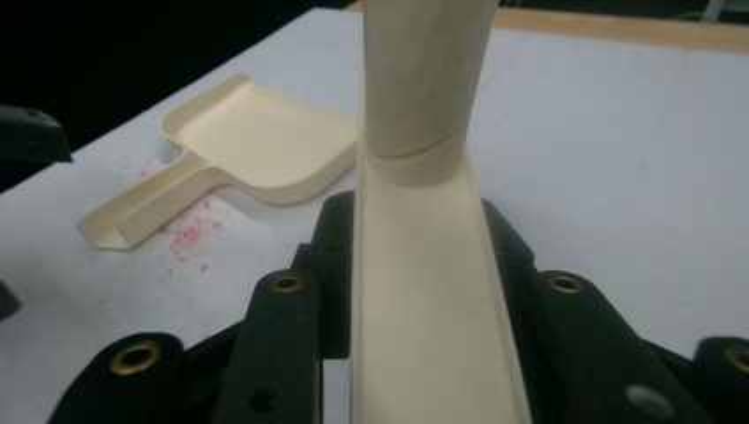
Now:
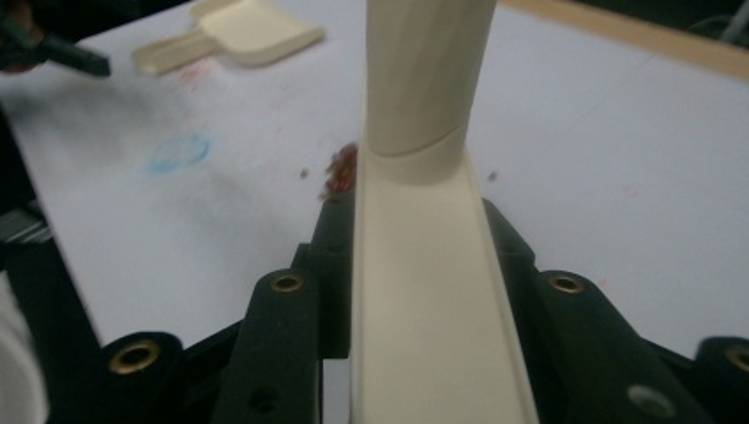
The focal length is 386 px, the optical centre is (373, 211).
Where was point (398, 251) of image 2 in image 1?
moved
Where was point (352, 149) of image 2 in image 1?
hidden
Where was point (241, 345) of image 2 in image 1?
on the gripper
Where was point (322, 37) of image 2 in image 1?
hidden
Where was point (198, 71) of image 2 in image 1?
[201, 228]
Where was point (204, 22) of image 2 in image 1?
[186, 138]
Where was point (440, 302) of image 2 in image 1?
moved
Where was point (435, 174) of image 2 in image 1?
moved
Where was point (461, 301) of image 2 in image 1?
moved
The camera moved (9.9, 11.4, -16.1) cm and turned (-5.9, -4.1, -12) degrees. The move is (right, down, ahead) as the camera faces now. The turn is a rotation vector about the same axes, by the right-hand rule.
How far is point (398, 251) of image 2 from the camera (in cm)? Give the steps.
Same point in image 1: it moved, so can't triangulate
Depth ≈ 8.1 cm
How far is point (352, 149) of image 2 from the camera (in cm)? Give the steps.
Same point in image 1: hidden, so can't triangulate
Depth ≈ 30.6 cm
